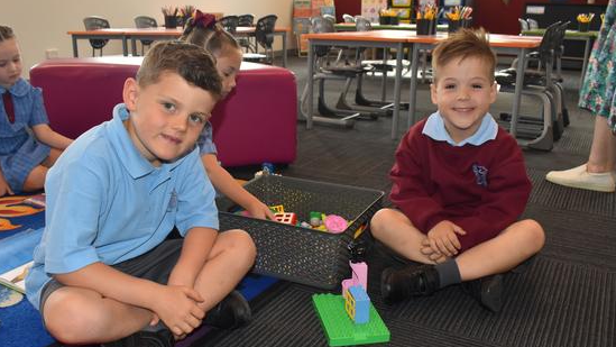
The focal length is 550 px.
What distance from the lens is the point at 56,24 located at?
499 centimetres

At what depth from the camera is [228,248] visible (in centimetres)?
129

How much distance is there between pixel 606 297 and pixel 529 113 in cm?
312

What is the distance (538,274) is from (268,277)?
31.3 inches

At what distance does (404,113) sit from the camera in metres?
4.40

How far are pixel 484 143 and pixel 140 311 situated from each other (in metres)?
1.00

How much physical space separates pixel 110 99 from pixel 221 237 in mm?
1396

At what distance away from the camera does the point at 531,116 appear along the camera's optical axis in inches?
167

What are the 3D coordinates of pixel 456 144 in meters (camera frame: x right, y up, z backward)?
(0.42, 0.08, -1.56)

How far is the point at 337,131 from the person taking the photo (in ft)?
12.1

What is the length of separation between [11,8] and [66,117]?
2.65m

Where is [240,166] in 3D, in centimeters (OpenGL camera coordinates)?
(-33, 3, -264)

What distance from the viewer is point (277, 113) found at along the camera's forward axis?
100 inches

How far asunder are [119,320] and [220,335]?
269 mm

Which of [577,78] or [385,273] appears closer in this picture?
[385,273]

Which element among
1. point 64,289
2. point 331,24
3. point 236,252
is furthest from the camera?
point 331,24

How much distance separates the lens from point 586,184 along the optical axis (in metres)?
2.49

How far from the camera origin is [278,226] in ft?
4.73

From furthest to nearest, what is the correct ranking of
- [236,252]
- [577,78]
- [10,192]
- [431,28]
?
[577,78]
[431,28]
[10,192]
[236,252]

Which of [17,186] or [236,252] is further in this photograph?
[17,186]

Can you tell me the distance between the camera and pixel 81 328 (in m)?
1.03

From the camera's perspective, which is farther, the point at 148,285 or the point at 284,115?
the point at 284,115

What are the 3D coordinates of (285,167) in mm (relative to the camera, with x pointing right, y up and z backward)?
(-113, 28, -2735)
